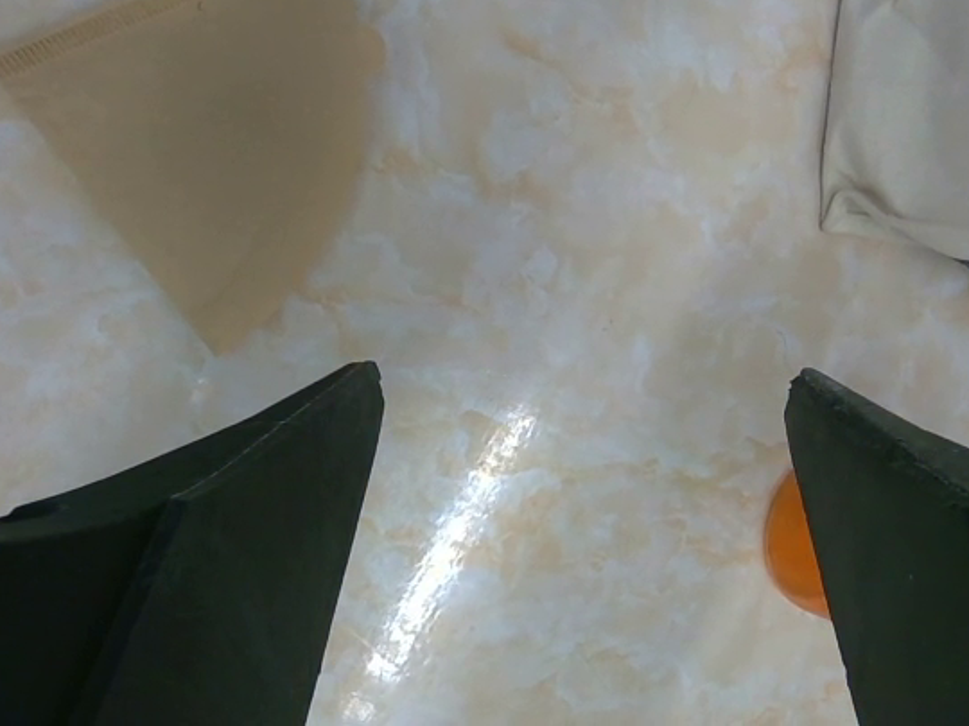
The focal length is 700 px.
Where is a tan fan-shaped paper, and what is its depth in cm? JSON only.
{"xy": [209, 135], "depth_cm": 24.6}
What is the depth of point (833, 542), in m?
0.120
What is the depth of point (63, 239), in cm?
23.2
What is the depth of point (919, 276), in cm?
40.4
